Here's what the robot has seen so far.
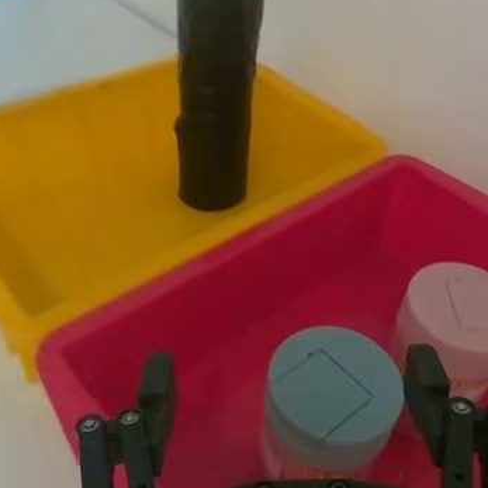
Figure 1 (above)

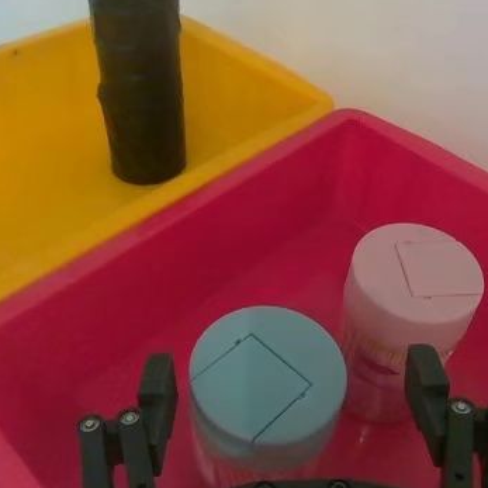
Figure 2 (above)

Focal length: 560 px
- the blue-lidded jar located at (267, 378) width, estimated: 4.7 cm
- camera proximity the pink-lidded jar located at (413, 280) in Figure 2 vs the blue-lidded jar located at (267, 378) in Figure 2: the blue-lidded jar
